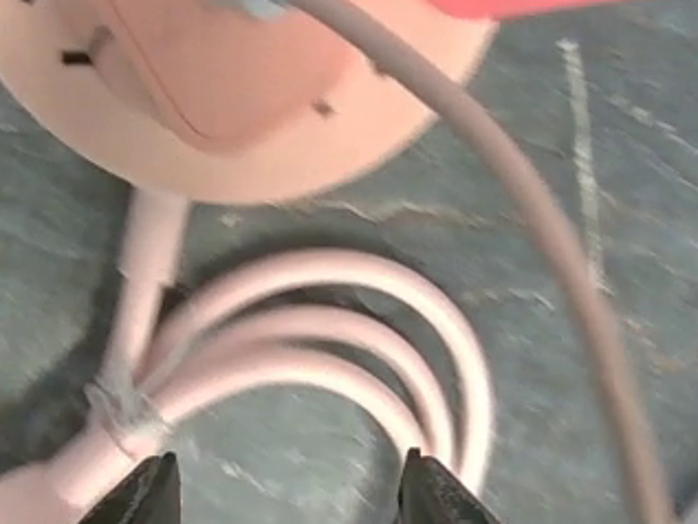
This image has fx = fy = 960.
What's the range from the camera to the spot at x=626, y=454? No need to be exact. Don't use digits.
Twenty-seven centimetres

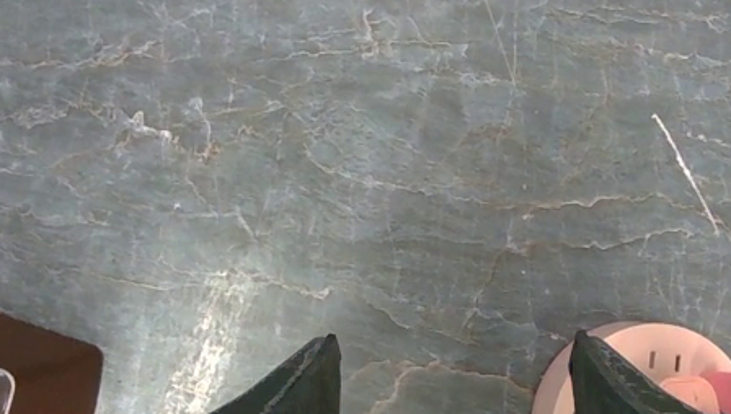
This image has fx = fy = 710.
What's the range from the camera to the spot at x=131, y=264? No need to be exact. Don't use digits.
Thirty-two centimetres

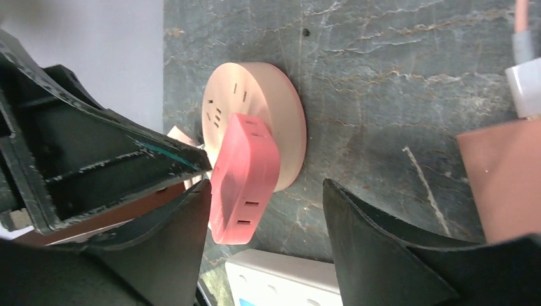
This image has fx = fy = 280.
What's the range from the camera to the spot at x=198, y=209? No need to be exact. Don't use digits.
Twelve centimetres

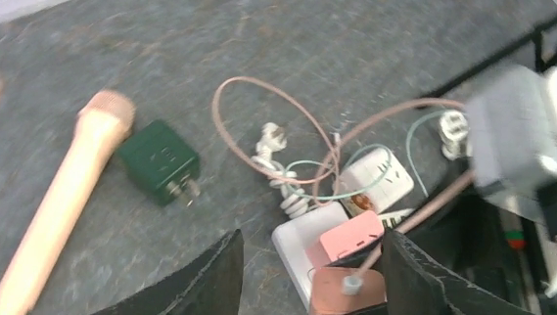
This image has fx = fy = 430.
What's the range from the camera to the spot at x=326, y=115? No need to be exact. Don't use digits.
Fifty-two centimetres

